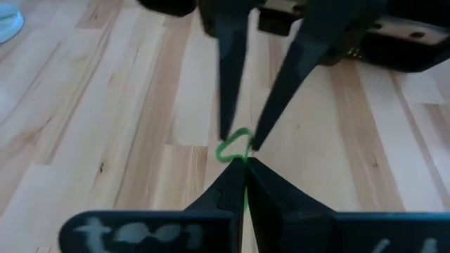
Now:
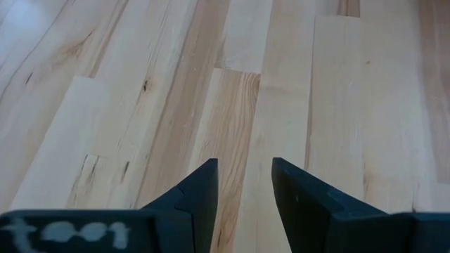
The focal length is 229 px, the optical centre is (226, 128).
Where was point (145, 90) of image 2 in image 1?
[101, 171]
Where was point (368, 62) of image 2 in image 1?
[298, 127]
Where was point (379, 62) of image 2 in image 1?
[306, 126]
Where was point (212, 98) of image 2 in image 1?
[165, 173]
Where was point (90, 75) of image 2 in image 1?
[47, 161]
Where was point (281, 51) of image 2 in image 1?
hidden
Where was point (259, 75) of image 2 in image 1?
[206, 148]
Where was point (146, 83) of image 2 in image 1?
[102, 166]
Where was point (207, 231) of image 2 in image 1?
on the gripper
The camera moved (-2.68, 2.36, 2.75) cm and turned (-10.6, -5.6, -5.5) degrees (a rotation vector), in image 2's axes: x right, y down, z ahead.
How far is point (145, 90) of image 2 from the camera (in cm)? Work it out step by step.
Match in image 1: (101, 171)
Lens distortion: small
Without the rotation = (101, 171) rotated by (10.6, 5.6, 5.5) degrees = (129, 117)
Disparity in y = 117 - 90 = 27 px
Pixels from centre = 117 - 128 = -11 px
Depth = (focal length * move down - pixels from centre * move ahead) / disparity = (229 * 2.36 - (-11) * 2.75) / 27 = (540.44 - (-30.25)) / 27 = 570.69 / 27 = 21.1 cm
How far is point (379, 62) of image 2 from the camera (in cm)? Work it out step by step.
Match in image 1: (306, 126)
Lens distortion: small
Without the rotation = (306, 126) rotated by (10.6, 5.6, 5.5) degrees = (336, 91)
Disparity in x = 336 - 379 = -43 px
Pixels from centre = 336 - 226 = 110 px
Depth = (focal length * move right - pixels from centre * move ahead) / disparity = (229 * (-2.68) - 110 * 2.75) / (-43) = (-613.72 - 302.5) / (-43) = -916.22 / (-43) = 21.3 cm
